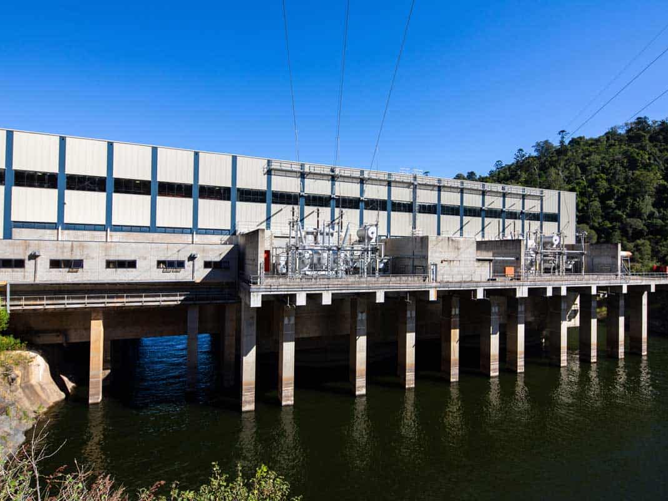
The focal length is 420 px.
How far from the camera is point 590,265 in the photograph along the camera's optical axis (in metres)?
46.6

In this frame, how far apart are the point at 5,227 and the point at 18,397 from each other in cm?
1312

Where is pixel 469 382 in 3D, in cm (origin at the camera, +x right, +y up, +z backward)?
(1030, -998, -3197)

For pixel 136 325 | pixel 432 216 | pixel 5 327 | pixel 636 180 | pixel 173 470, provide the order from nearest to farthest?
pixel 173 470
pixel 5 327
pixel 136 325
pixel 432 216
pixel 636 180

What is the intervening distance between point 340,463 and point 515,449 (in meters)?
9.13

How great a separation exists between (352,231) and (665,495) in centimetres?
2792

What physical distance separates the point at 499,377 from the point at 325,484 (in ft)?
66.6

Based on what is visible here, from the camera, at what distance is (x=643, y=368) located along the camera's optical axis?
120ft

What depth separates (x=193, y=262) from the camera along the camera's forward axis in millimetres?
31213

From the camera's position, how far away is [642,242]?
68501mm

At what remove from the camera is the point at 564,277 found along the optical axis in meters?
36.4

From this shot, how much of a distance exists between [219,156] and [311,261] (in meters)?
12.1

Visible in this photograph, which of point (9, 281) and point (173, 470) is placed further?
point (9, 281)

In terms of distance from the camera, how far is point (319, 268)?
1281 inches

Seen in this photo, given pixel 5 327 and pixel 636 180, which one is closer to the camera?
pixel 5 327

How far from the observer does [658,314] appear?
56.2 meters

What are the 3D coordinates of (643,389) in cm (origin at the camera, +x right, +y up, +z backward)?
(2275, -1018, -3096)

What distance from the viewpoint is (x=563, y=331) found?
1431 inches

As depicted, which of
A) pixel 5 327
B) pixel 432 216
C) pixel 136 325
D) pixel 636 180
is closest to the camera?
pixel 5 327

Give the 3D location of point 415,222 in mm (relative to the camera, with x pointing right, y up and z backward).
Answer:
(8395, 2935, -43511)

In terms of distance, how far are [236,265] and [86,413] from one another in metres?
13.6

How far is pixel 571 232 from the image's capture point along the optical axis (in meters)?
54.3

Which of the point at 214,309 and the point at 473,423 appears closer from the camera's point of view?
the point at 473,423
